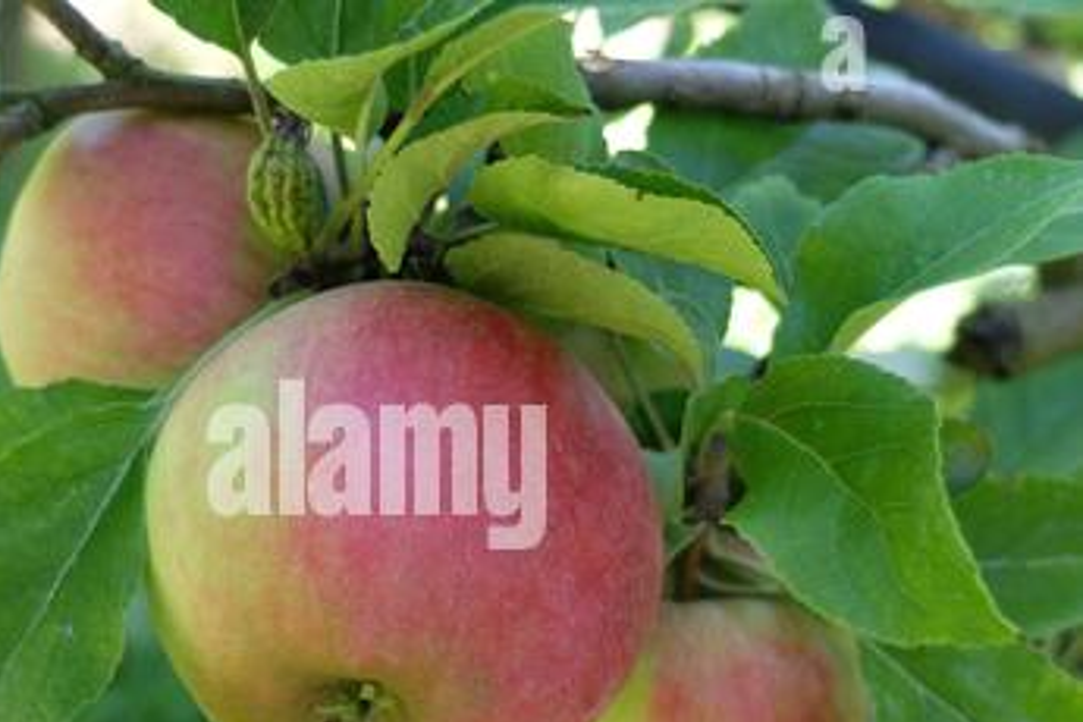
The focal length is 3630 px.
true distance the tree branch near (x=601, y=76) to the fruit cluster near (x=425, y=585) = 14 cm.
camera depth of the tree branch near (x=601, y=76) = 60 cm.
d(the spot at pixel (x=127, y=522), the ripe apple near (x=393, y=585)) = 5 cm.
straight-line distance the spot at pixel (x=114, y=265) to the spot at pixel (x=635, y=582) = 10 cm.
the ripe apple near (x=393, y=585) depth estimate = 49 cm.
